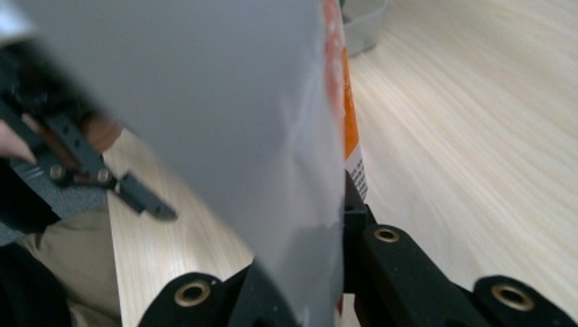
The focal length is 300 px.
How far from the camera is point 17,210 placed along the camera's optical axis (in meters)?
0.447

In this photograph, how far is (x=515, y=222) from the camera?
0.223 m

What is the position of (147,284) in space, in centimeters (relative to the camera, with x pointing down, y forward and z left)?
(9.7, 23.7, 11.3)

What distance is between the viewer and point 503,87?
293mm

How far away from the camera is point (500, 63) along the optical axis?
1.024ft

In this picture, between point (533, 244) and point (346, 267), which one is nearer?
point (346, 267)

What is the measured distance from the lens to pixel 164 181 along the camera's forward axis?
290 mm

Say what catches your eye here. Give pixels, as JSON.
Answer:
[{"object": "bag", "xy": [203, 121]}]

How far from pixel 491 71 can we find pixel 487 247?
0.639 ft

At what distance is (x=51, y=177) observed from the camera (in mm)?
162

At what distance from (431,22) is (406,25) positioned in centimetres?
3.0

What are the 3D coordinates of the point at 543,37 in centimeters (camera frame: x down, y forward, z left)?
(-14.0, 32.4, -28.1)

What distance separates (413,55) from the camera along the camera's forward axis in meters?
0.338

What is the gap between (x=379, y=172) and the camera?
0.864 ft

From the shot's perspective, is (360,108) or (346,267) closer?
(346,267)

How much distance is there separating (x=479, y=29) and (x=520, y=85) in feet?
0.319

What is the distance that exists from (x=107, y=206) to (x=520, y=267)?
17.20 inches

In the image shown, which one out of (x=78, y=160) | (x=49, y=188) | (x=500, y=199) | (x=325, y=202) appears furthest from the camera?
(x=49, y=188)
